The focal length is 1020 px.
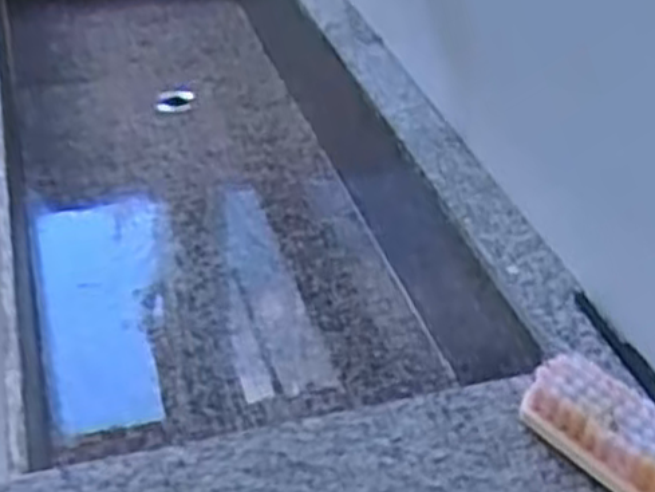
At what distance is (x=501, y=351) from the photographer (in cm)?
81.3

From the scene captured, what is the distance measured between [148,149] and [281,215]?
0.22m

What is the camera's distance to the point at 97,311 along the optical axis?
1.02 metres

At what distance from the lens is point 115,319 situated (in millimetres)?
1007

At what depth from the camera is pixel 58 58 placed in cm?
150.6

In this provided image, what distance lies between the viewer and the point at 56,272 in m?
1.09

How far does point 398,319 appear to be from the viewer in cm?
102.8

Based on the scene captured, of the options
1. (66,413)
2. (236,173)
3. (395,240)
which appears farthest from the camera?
(236,173)

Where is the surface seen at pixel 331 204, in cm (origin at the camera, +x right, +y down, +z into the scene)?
(0.5, -4.8, 118.2)

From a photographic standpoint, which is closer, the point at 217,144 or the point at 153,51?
the point at 217,144

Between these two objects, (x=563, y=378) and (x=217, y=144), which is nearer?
(x=563, y=378)

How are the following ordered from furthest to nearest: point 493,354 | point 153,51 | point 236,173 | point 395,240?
point 153,51 > point 236,173 > point 395,240 > point 493,354

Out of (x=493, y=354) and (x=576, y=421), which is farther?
(x=493, y=354)

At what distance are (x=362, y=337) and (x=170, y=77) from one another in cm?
58.7

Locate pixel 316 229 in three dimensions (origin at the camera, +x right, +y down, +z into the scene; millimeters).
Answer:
(-12, -18, 1138)

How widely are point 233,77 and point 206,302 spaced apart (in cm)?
49.6

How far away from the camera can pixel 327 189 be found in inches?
48.09

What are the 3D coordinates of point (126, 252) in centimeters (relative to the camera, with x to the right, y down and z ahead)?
(-21.4, 0.7, 109.3)

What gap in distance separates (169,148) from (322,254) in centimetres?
28.9

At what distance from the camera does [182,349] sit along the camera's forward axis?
98.7 cm

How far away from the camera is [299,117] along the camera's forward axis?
1.34m

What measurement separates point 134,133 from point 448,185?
0.61 metres

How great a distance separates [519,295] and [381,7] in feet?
1.33
